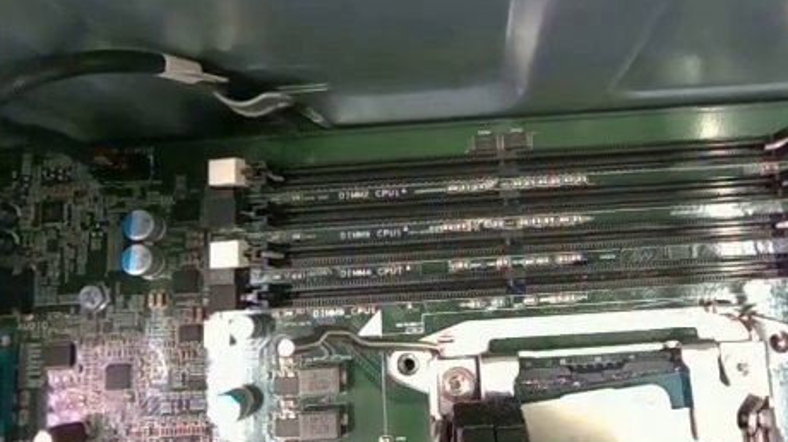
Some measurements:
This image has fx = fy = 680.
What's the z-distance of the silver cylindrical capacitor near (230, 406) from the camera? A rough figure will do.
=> About 0.16 metres.
